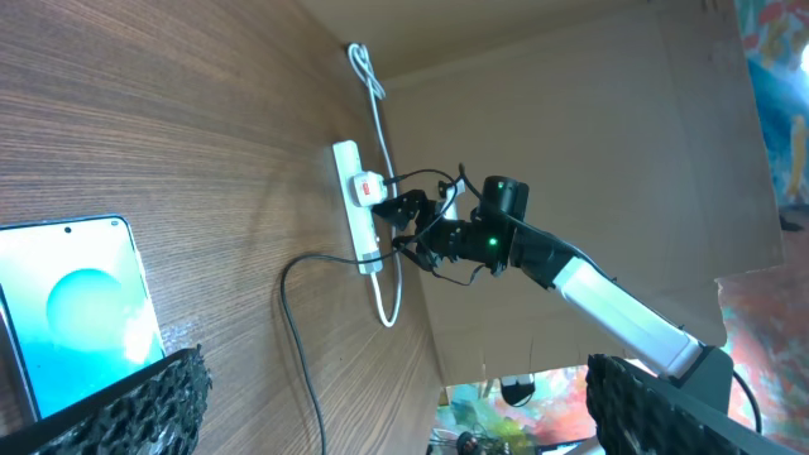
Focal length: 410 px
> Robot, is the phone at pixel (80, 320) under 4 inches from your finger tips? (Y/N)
N
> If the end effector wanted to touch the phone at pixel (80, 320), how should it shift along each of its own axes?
6.4 inches to the left, 2.3 inches down and 3.6 inches forward
